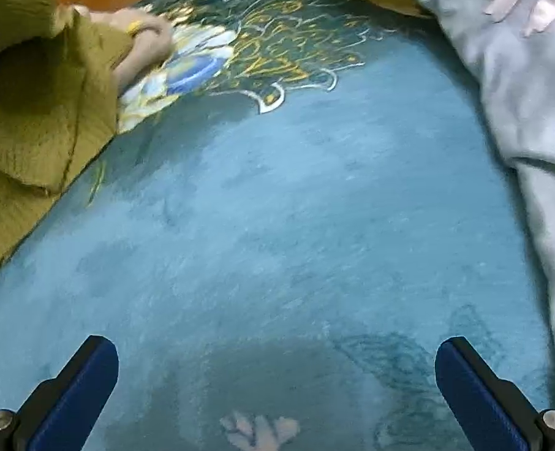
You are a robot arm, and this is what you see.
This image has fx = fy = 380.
> Where along the depth axis is pixel x=43, y=223, counting from the camera?
About 26.6 cm
> Compared with pixel x=146, y=236, is pixel x=532, y=304 closer to the camera? True or false?
True
> Is pixel x=528, y=193 less than 30 cm out from the lens? True or false?
True
> Depth ordering question: pixel x=143, y=74 in front of pixel x=171, y=392 relative to the camera? True or false?
False
> How long would a straight line from pixel x=143, y=74 to pixel x=532, y=304 be?
About 39.6 cm
> distance camera pixel x=181, y=329
About 17.9 cm
